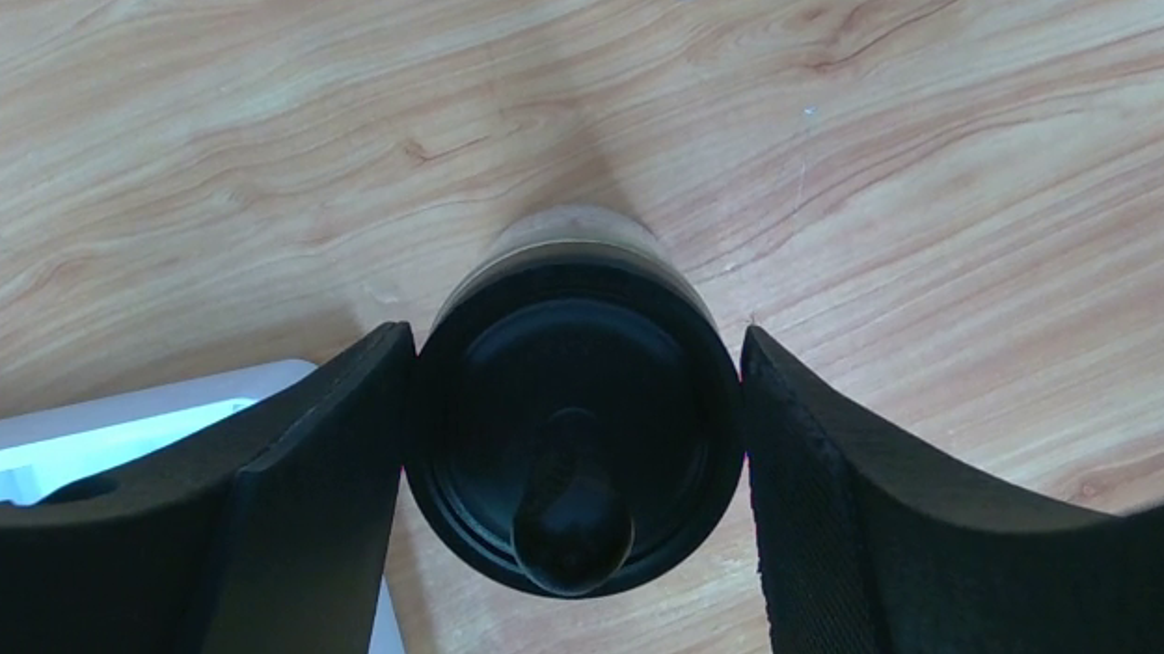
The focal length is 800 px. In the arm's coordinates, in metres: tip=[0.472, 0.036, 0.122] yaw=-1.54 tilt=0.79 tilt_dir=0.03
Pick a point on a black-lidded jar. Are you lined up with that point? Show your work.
Black-lidded jar: at (570, 412)
Where the gripper would land if lowered straight down: (573, 344)
Error right in the image ≈ 0.001 m
Error up in the image ≈ -0.006 m
Image right, in the arm's axes = (cos(yaw), sin(yaw)) = (cos(-1.54), sin(-1.54)) = (0.031, -1.000)
Image up, in the arm's axes = (-sin(yaw), cos(yaw)) = (1.000, 0.031)
Move = error right * image right + error up * image up = 0.001 * (0.031, -1.000) + (-0.006) * (1.000, 0.031) = (-0.006, -0.001) m
Goal = tip + move = (0.472, 0.036) + (-0.006, -0.001) = (0.466, 0.035) m
Length of the move = sqrt((-0.006)^2 + (-0.001)^2) = 0.006 m
Lined up (within 0.02 m)? 0.006 < 0.02, so yes
